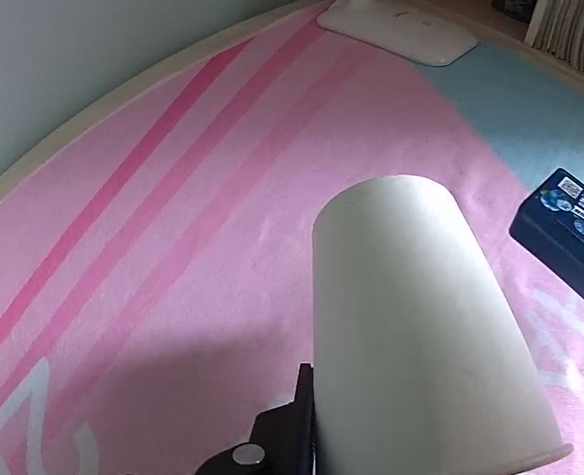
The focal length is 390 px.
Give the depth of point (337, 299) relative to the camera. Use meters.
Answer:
Approximately 0.096 m.
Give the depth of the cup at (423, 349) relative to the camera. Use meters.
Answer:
Approximately 0.075 m.
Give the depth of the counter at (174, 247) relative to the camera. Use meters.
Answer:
Approximately 0.208 m.
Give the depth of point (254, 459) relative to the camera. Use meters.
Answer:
Approximately 0.071 m.
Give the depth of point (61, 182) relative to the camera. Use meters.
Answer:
Approximately 0.249 m.
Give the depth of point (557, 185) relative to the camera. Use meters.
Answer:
Approximately 0.154 m.
